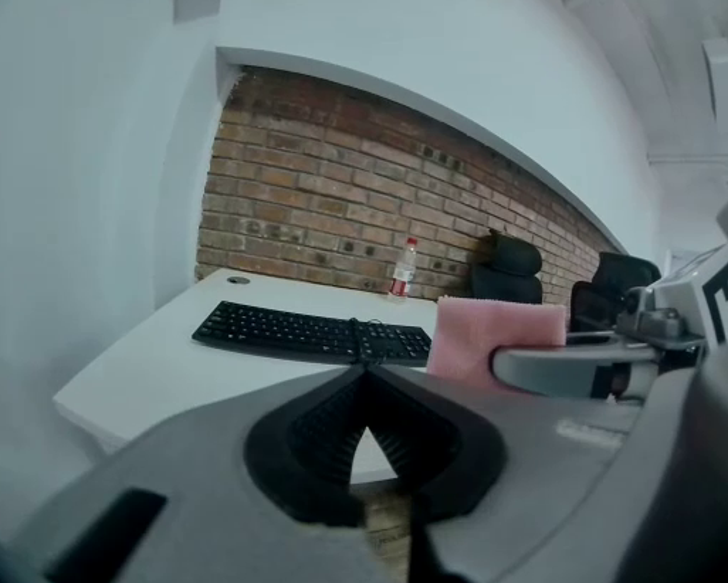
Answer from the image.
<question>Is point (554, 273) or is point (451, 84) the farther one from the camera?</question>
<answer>point (554, 273)</answer>
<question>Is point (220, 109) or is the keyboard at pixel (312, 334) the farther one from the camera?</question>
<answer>point (220, 109)</answer>
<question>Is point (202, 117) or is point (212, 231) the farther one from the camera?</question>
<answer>point (212, 231)</answer>
